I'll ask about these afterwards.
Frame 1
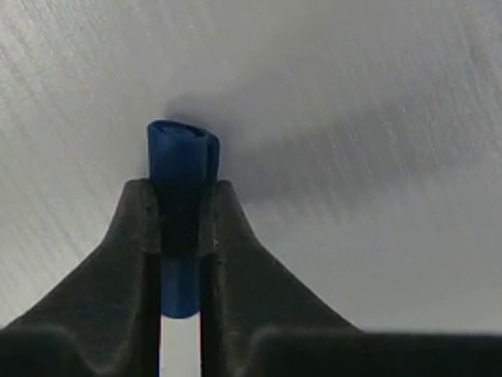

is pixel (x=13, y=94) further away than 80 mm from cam yes
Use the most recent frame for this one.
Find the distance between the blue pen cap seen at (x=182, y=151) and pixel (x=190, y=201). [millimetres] The Euclidean distance from the blue pen cap seen at (x=182, y=151) to pixel (x=190, y=201) measures 13 mm.
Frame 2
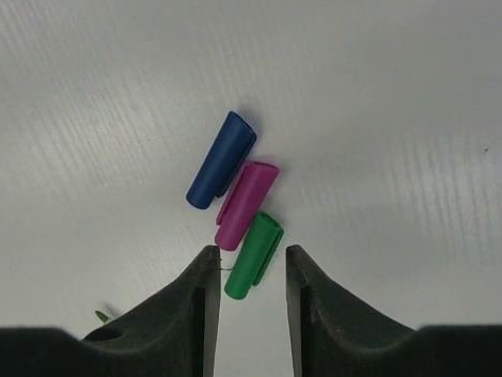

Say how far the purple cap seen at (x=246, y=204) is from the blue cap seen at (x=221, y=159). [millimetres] Going straight from the purple cap seen at (x=246, y=204) to the blue cap seen at (x=221, y=159) covers 21 mm.
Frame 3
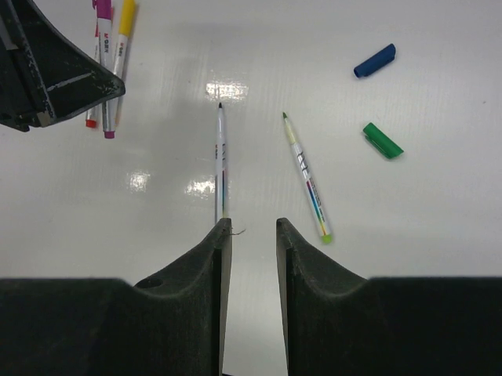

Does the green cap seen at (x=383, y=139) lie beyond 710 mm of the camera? no
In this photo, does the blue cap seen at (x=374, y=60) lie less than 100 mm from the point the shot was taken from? no
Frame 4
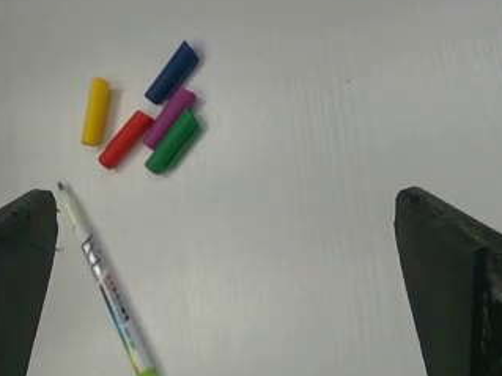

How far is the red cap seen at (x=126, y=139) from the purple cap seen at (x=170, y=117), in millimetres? A string stretched from the red cap seen at (x=126, y=139) to the purple cap seen at (x=170, y=117) would measure 32 mm.
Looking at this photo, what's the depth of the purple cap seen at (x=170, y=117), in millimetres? The purple cap seen at (x=170, y=117) appears at a camera distance of 361 mm.
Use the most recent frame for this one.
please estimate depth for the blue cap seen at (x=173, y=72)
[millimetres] The blue cap seen at (x=173, y=72) has a depth from the camera of 364 mm.
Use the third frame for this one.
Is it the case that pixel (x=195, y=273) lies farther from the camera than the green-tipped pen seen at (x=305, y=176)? no
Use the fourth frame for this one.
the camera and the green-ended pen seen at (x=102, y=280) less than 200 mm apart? no
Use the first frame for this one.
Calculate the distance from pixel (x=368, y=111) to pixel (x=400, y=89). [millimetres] The distance of pixel (x=368, y=111) from pixel (x=400, y=89) is about 7 mm.
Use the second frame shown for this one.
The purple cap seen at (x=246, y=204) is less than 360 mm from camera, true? yes
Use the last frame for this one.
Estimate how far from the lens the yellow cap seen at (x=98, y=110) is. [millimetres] Looking through the camera, the yellow cap seen at (x=98, y=110) is about 378 mm away.
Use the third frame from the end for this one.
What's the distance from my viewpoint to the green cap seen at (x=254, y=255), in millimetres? Seen from the camera, the green cap seen at (x=254, y=255) lies at a depth of 180 mm.
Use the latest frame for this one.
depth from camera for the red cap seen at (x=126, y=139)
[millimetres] Seen from the camera, the red cap seen at (x=126, y=139) lies at a depth of 370 mm.
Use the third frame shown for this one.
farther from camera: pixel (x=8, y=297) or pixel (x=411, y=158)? Looking at pixel (x=8, y=297) and pixel (x=411, y=158), the one further back is pixel (x=411, y=158).
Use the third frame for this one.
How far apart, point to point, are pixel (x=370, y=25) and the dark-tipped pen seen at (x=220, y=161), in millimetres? In the real scene, pixel (x=370, y=25) and the dark-tipped pen seen at (x=220, y=161) are separated by 201 mm, point to point.
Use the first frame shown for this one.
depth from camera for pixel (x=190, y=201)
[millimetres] From the lens, pixel (x=190, y=201) is about 130 mm away.
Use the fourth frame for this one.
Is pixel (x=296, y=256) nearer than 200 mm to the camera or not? no
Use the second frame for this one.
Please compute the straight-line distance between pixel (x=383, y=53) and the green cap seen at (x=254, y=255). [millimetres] Pixel (x=383, y=53) and the green cap seen at (x=254, y=255) sit about 95 mm from each other.
